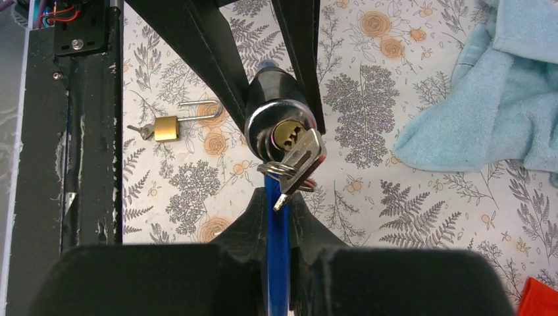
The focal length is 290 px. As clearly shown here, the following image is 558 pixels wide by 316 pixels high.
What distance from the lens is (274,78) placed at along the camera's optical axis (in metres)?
0.111

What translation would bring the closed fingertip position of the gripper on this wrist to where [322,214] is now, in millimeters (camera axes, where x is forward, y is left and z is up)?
(163, -45, -41)

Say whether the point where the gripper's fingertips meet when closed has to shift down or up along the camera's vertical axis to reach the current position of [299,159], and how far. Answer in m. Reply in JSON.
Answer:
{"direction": "up", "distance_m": 0.019}

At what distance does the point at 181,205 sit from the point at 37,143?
203mm

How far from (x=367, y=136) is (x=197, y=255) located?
31.9 centimetres

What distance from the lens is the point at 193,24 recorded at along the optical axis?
95 millimetres

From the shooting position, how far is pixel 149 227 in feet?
1.049

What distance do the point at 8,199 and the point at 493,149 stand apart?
55.0 centimetres

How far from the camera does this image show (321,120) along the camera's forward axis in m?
0.129

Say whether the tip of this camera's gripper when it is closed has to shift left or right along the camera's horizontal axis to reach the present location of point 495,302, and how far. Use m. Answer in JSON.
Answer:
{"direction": "right", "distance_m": 0.023}

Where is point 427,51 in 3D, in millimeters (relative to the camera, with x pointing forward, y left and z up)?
(352, -182, 137)

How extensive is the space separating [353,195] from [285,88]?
0.774ft

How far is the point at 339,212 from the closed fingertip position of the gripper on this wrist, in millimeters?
179

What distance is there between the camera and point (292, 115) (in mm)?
94

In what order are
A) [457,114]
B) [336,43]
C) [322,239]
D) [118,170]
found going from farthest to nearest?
[336,43]
[118,170]
[457,114]
[322,239]

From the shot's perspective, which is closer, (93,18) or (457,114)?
(457,114)

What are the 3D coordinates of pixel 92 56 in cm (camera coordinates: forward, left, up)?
(37.8, 25.5, 14.1)

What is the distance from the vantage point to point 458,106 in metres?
0.293

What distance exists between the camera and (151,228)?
31.9cm

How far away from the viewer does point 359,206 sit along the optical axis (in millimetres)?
312

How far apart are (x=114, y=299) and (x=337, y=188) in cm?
29.9

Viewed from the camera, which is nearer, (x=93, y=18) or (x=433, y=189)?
(x=433, y=189)

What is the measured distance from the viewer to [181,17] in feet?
0.307

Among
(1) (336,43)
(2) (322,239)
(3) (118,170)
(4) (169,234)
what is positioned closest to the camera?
(2) (322,239)

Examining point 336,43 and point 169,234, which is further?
point 336,43

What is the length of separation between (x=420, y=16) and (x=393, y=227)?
272mm

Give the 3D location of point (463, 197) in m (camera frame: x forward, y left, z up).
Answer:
(0.307, -0.198, -0.040)
